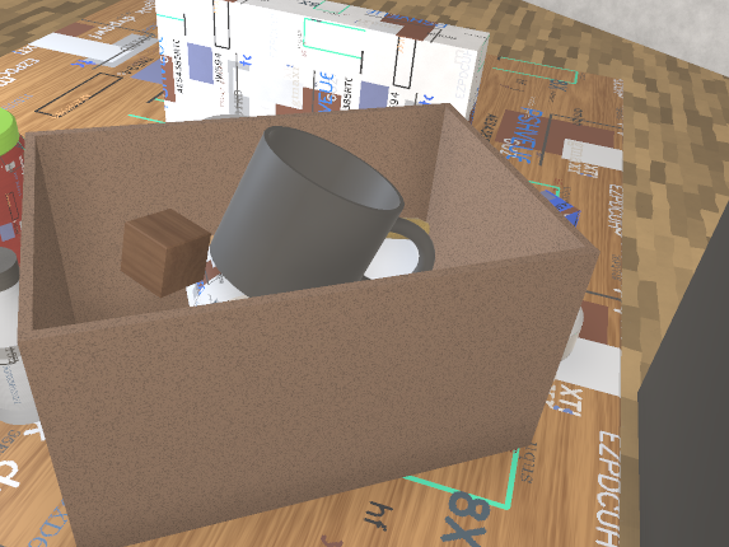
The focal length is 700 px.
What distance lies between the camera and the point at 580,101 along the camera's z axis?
100.8cm

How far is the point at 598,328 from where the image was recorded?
60.7 cm

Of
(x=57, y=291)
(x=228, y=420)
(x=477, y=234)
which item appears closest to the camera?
(x=228, y=420)

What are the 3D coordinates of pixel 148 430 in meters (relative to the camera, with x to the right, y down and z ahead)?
(-0.111, 0.081, 0.358)

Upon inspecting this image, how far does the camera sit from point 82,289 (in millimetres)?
522

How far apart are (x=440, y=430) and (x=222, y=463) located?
14.0cm

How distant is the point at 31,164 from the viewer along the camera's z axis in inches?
16.32

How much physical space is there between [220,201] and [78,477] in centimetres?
22.6

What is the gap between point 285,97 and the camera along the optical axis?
677mm

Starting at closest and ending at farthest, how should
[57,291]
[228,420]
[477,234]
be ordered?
[228,420] < [57,291] < [477,234]

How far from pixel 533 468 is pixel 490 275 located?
0.582 ft

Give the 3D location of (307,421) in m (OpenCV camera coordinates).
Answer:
(-0.032, 0.084, 0.397)

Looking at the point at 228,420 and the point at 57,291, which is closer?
the point at 228,420

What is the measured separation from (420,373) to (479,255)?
14.2 centimetres

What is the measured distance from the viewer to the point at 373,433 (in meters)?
0.425

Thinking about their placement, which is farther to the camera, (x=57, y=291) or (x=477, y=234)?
(x=477, y=234)

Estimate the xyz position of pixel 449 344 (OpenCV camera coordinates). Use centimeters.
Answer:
(4.8, 4.0, 39.9)

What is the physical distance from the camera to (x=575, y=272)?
0.398 metres

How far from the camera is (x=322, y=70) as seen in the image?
0.648m

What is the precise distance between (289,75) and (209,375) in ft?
1.290

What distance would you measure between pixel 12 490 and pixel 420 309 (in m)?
0.280

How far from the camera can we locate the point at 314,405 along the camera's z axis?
0.391 meters
